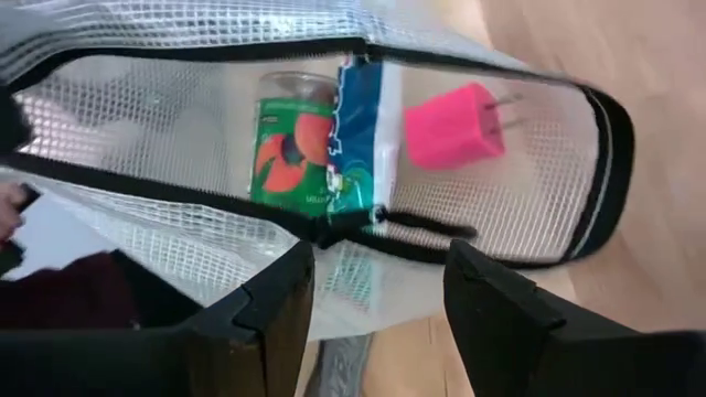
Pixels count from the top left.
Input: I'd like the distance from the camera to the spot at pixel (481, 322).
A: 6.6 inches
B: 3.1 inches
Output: B
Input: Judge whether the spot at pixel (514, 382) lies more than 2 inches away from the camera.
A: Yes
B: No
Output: A
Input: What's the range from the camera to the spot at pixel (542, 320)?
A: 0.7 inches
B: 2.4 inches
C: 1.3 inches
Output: B
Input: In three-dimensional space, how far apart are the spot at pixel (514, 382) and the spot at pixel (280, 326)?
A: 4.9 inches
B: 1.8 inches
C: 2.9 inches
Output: B
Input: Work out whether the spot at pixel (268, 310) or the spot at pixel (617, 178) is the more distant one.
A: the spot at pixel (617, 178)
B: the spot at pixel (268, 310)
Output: A
